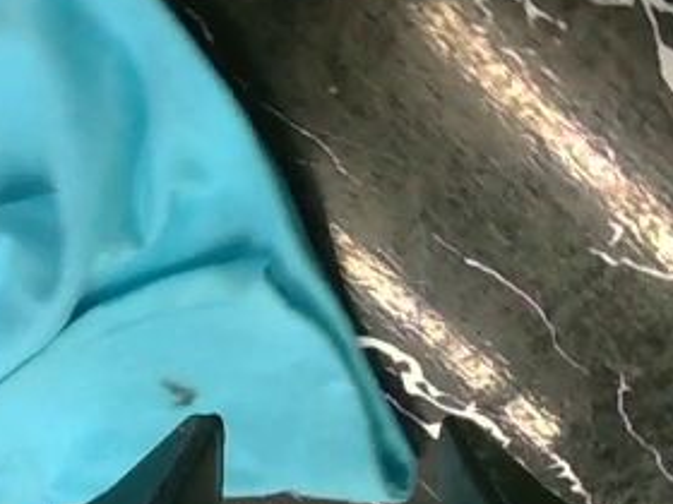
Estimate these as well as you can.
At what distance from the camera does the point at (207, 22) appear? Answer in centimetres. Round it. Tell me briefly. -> Roughly 23 cm from the viewpoint.
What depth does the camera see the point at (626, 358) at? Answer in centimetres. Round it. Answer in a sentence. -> The depth is 24 cm.
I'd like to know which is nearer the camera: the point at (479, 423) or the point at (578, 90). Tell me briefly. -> The point at (578, 90).
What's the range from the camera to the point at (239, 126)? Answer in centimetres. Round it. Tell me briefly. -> Roughly 23 cm from the viewpoint.
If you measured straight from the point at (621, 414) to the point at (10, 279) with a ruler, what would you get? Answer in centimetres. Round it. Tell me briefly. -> Best guess: 18 cm.
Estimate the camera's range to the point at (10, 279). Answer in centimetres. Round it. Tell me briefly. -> Estimated at 28 cm.
